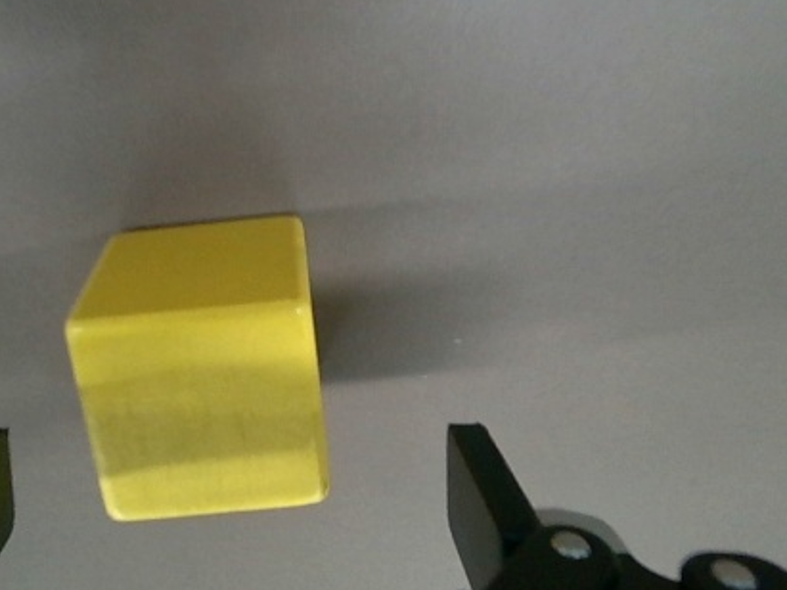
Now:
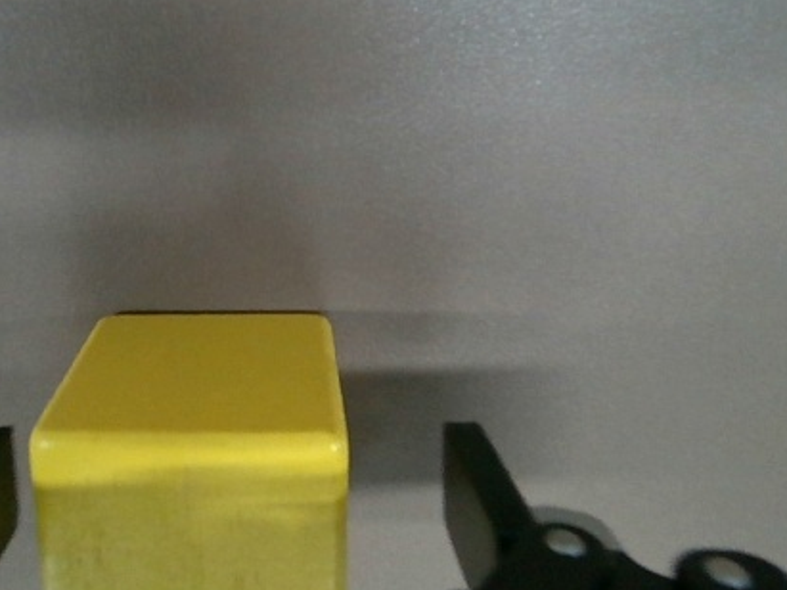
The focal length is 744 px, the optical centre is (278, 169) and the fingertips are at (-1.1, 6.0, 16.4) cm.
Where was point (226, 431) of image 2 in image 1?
[217, 307]
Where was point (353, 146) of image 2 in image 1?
[316, 62]
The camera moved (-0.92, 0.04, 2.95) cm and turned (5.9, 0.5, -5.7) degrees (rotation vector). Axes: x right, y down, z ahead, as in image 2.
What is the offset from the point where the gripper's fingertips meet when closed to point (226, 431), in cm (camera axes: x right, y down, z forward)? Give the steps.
Same point in image 1: (217, 307)
Lens distortion: small
With the camera's turn undone = (217, 307) rotated by (-5.9, -0.5, 5.7) degrees = (191, 381)
Disparity in y = 381 - 431 = -50 px
Pixels from centre = 381 - 169 = 212 px
Depth = (focal length * move down - pixels from centre * move ahead) / disparity = (744 * 0.04 - 212 * 2.95) / (-50) = (29.76 - 625.4) / (-50) = -595.64 / (-50) = 11.9 cm
Right of the camera = (x - centre x) * depth / focal length = (226 - 278) * 11.9 / 744 = -0.8 cm
Down from the camera = (y - centre y) * depth / focal length = (431 - 169) * 11.9 / 744 = 4.2 cm
Offset = (right, down, depth) - fingertips = (-0.8, 4.2, 11.9) - (-1.1, 6.0, 16.4) = (0.3, -1.8, -4.5) cm
Would the fingertips close on that exact spot? no
